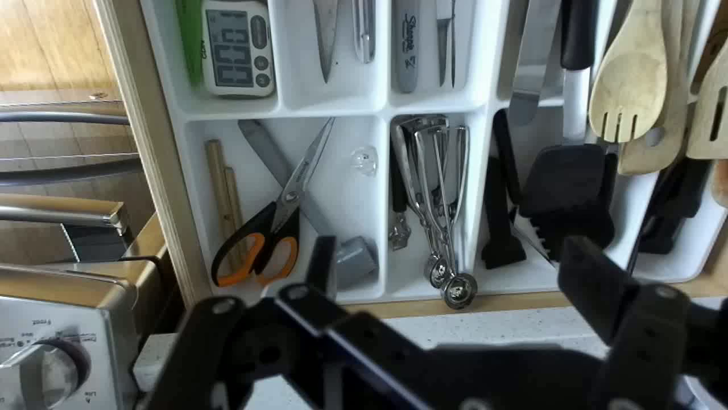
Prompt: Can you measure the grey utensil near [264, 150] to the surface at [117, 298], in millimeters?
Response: 182 millimeters.

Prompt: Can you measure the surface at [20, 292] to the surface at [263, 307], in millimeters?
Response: 316 millimeters.

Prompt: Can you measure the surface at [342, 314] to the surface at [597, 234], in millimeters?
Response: 473 millimeters.

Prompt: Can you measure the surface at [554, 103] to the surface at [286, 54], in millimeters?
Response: 253 millimeters.

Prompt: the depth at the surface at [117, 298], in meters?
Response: 0.343 meters.

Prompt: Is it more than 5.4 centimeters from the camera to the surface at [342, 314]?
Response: Yes.

